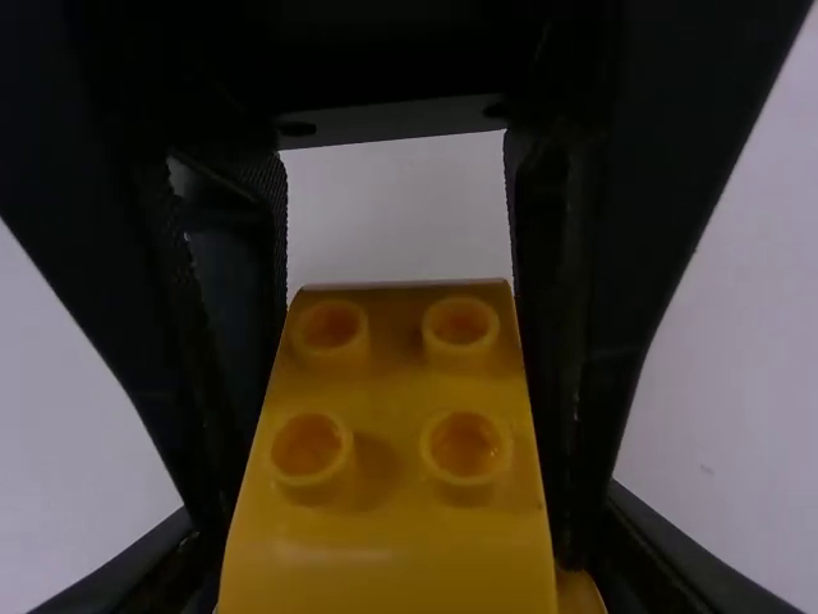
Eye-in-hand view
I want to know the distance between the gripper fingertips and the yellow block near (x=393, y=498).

I'd put it at 4.4 centimetres.

